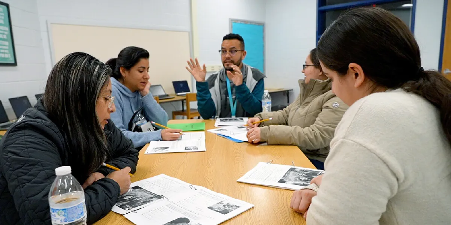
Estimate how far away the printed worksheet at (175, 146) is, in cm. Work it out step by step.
Edges: (149, 144), (205, 141)
True size ≈ 34.9 cm
Size in pixels = √((205 − 149)² + (144 − 141)²) = 56 px
Focal length ≈ 290 px
Depth = focal length × true size / size in pixels = 290 × 34.9 / 56 = 180.7 cm
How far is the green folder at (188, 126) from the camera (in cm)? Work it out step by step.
Edges: (167, 127), (205, 125)
True size ≈ 30.5 cm
Size in pixels = √((205 − 167)² + (127 − 125)²) = 38 px
Depth = focal length × true size / size in pixels = 290 × 30.5 / 38 = 232.8 cm
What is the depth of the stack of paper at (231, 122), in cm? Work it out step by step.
Edges: (215, 122), (247, 120)
True size ≈ 27.6 cm
Size in pixels = √((247 − 215)² + (122 − 120)²) = 32 px
Depth = focal length × true size / size in pixels = 290 × 27.6 / 32 = 250.1 cm
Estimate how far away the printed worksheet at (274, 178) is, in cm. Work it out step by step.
Edges: (236, 181), (323, 170)
True size ≈ 37.6 cm
Size in pixels = √((323 − 236)² + (181 − 170)²) = 88 px
Depth = focal length × true size / size in pixels = 290 × 37.6 / 88 = 123.9 cm
